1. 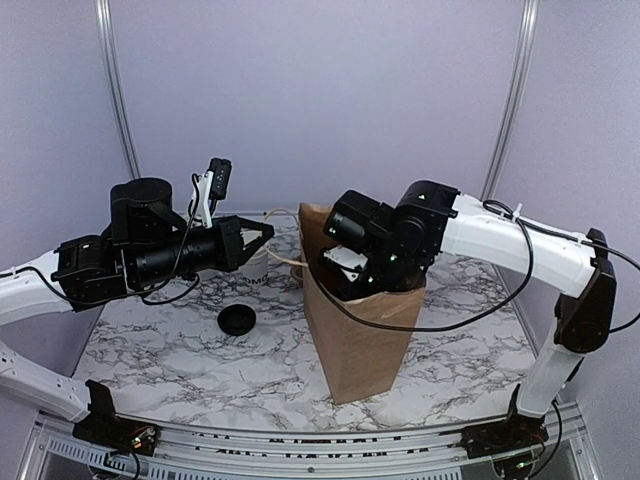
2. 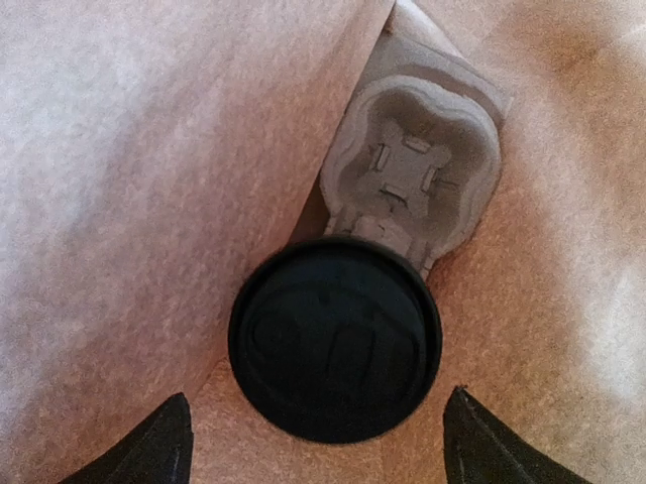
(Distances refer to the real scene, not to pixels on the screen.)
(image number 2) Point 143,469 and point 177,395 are 28 millimeters apart.
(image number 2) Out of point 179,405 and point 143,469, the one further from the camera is point 179,405.
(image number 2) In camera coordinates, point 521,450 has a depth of 58 millimeters.
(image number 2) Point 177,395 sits 88 millimeters from the camera.
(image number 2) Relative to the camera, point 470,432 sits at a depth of 75 millimeters.
